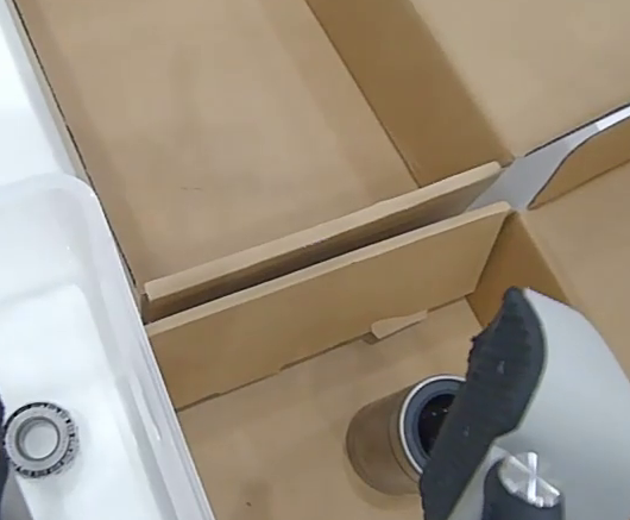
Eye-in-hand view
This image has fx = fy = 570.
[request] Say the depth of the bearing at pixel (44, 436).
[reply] Approximately 27.0 centimetres.
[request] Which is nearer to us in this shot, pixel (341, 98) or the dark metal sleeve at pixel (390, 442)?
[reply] The dark metal sleeve at pixel (390, 442) is closer to the camera.
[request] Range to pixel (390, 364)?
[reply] It's 33.0 centimetres away.
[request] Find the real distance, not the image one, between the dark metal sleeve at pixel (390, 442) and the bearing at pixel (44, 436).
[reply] Somewhere around 17.3 centimetres.
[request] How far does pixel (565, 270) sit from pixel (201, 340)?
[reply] The distance is about 18.2 centimetres.
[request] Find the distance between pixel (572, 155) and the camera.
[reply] Somewhere near 26.9 centimetres.
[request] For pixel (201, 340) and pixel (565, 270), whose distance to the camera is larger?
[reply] Pixel (565, 270) is the farther one.
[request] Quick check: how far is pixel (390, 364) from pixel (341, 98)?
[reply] My estimate is 18.3 centimetres.
